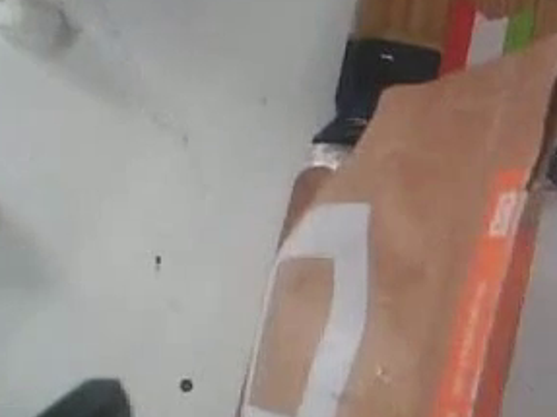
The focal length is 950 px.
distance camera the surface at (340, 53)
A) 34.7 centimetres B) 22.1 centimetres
A) 34.7 centimetres
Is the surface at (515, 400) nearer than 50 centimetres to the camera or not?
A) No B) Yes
B) Yes
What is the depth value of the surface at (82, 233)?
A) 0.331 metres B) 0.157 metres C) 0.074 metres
A) 0.331 metres
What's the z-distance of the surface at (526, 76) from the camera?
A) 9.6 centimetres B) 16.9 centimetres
B) 16.9 centimetres
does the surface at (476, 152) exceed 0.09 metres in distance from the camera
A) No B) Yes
B) Yes
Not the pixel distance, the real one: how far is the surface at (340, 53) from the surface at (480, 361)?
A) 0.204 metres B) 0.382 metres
A) 0.204 metres
